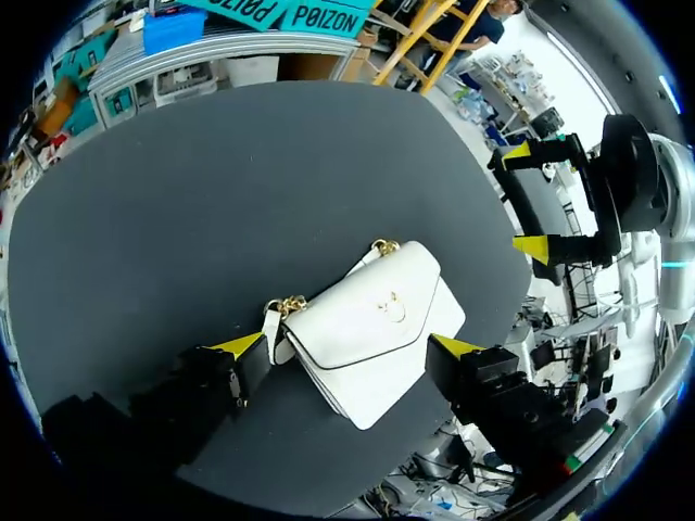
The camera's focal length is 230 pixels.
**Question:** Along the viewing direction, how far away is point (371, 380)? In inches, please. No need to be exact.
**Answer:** 8 in.

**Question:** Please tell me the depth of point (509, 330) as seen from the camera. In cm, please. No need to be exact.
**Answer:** 42 cm.

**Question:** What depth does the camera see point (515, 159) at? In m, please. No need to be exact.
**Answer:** 0.19 m.

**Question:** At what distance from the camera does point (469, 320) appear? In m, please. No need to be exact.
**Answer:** 0.37 m.

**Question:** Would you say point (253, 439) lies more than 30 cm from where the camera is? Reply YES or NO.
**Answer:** NO.

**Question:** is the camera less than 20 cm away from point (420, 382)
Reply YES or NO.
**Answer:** NO.

